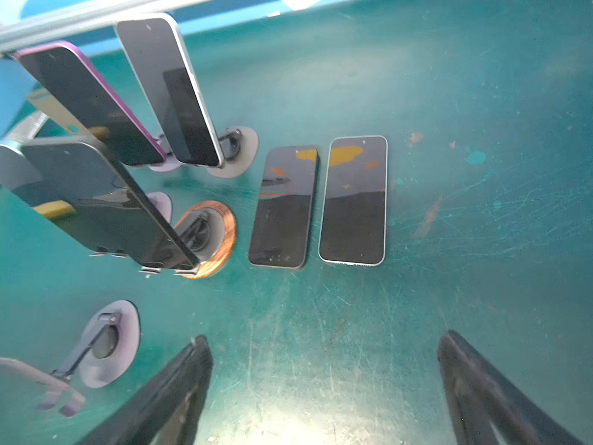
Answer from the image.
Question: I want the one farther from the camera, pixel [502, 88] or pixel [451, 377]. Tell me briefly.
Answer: As for pixel [502, 88] and pixel [451, 377], the farther away is pixel [502, 88].

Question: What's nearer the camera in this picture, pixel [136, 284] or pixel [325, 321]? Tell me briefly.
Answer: Pixel [136, 284] and pixel [325, 321] differ in depth, and the closer of them is pixel [325, 321].

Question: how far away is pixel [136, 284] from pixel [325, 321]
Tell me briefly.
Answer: A string stretched from pixel [325, 321] to pixel [136, 284] would measure 25 cm.

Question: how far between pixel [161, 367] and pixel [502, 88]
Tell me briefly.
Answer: Taking depth into account, pixel [161, 367] and pixel [502, 88] are 49 cm apart.

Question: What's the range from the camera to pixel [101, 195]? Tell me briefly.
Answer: The depth of pixel [101, 195] is 21 cm.

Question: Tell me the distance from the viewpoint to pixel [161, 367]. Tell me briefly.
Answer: Seen from the camera, pixel [161, 367] lies at a depth of 30 cm.

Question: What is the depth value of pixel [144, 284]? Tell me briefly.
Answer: The camera is separated from pixel [144, 284] by 34 cm.

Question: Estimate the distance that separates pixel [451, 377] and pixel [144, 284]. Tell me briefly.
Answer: Straight-line distance, pixel [451, 377] to pixel [144, 284]: 35 cm.

